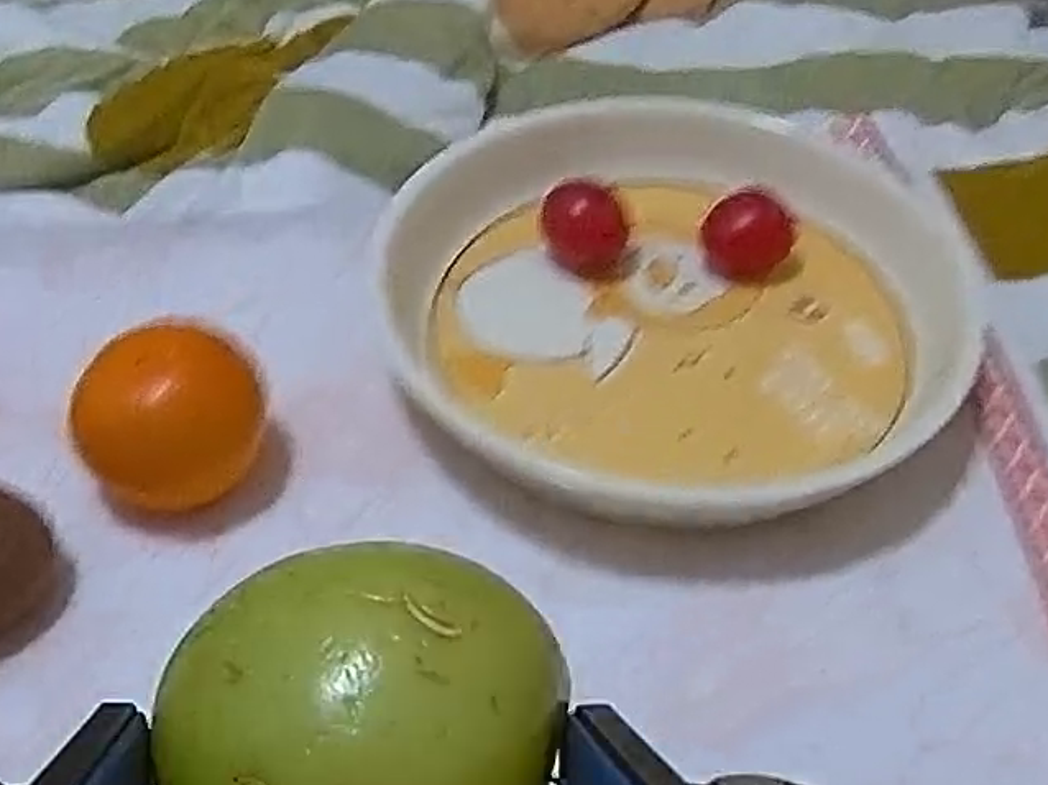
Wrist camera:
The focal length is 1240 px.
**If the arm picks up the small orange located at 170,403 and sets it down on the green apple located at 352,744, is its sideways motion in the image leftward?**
No.

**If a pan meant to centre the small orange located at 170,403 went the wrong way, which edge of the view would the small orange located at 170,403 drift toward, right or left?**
Left.

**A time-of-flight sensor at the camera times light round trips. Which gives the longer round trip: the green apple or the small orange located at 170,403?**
The small orange.

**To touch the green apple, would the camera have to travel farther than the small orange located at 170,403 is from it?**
No.

